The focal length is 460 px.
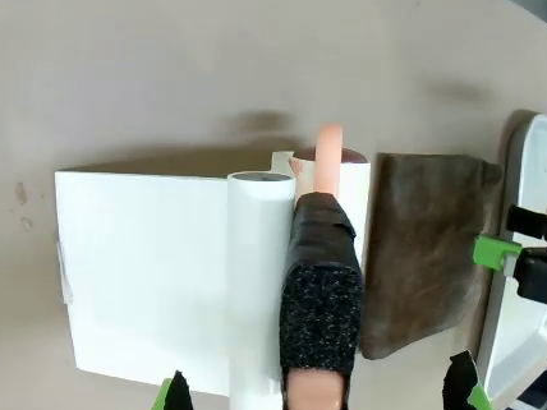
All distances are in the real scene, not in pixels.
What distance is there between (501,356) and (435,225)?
0.329 meters

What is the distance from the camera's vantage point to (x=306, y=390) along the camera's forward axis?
115 millimetres

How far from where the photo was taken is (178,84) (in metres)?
0.229

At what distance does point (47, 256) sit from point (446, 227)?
0.317m

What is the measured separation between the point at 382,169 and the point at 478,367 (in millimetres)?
321

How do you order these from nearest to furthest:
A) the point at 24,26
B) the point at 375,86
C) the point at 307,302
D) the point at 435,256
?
the point at 307,302
the point at 24,26
the point at 375,86
the point at 435,256

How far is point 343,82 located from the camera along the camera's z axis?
0.296 metres

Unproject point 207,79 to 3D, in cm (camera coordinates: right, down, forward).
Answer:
(-3.5, -6.7, 23.9)

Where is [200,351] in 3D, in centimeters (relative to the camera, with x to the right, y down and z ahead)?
(-3.3, 6.6, 20.0)

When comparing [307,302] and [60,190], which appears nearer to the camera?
[307,302]

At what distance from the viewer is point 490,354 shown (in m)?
0.482

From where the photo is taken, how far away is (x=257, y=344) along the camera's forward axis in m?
0.177

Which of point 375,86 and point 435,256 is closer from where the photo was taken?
point 375,86

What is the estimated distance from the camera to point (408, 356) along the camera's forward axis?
411 mm

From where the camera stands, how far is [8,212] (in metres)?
0.189

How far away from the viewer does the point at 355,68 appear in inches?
11.86

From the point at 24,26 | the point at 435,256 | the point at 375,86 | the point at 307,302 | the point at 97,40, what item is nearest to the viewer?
the point at 307,302

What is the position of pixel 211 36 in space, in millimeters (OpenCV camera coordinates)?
(-33, -90, 235)

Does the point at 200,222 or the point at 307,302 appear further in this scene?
the point at 200,222

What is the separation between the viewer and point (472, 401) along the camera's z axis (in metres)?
0.109

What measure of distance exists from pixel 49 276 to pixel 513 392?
2.392ft

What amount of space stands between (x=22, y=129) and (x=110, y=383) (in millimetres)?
144

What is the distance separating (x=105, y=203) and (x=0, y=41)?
8.9cm
